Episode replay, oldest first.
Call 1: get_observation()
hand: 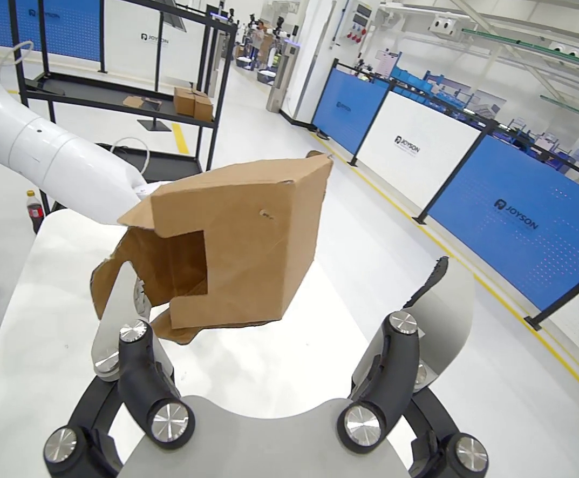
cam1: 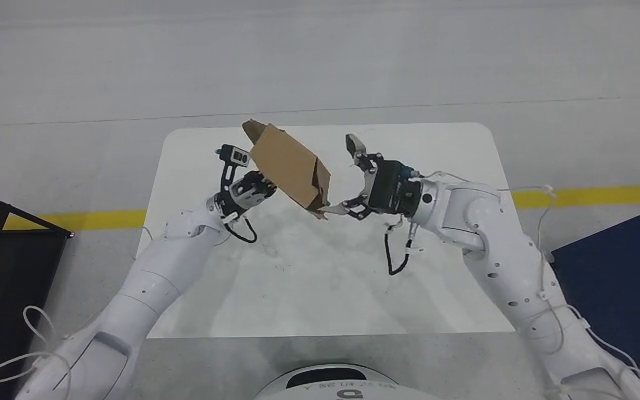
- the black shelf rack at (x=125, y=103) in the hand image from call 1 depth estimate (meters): 1.15
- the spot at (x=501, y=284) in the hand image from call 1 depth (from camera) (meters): 2.32
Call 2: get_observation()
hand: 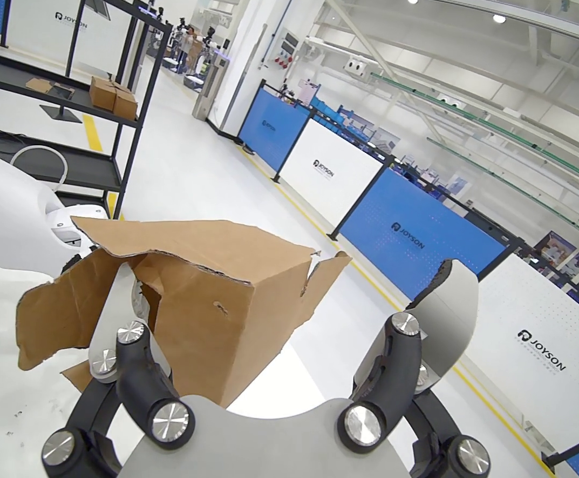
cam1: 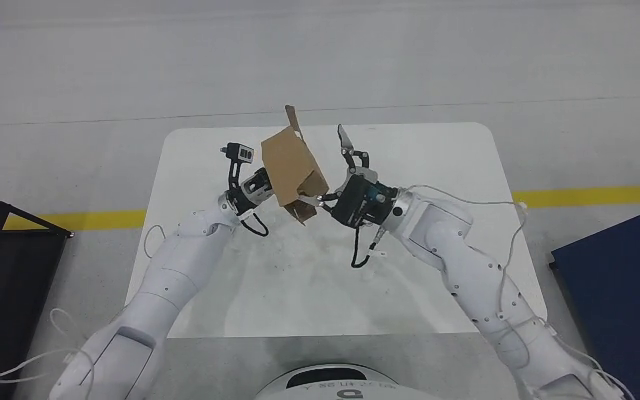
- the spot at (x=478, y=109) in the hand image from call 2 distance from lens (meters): 4.04
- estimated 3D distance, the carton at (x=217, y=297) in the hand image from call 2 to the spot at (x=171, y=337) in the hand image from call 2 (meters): 0.03
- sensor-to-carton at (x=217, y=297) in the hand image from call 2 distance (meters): 0.12
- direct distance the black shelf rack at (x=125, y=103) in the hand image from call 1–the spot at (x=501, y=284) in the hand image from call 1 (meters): 3.05
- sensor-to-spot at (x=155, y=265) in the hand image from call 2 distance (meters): 0.12
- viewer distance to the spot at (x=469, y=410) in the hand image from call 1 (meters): 1.28
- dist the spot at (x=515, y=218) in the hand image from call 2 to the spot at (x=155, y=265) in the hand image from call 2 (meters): 4.95
